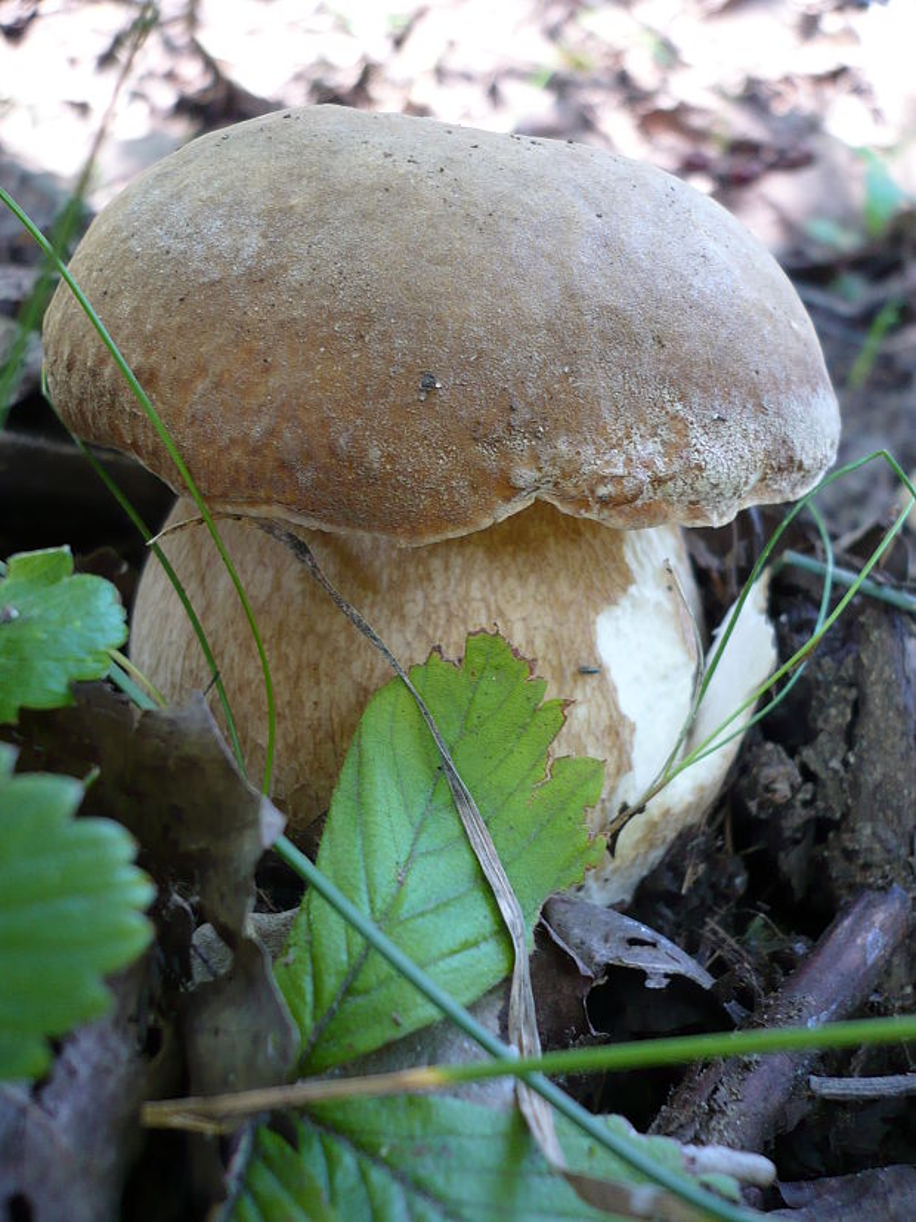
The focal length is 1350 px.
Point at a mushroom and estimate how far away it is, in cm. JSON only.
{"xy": [441, 420], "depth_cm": 17.2}
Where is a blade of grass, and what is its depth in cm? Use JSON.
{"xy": [178, 591], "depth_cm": 18.7}
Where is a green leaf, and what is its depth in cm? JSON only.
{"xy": [432, 850], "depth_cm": 16.5}
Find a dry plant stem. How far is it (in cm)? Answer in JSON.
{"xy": [483, 856], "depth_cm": 16.7}
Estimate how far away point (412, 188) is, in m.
0.184
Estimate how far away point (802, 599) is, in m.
0.254
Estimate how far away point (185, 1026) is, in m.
0.148
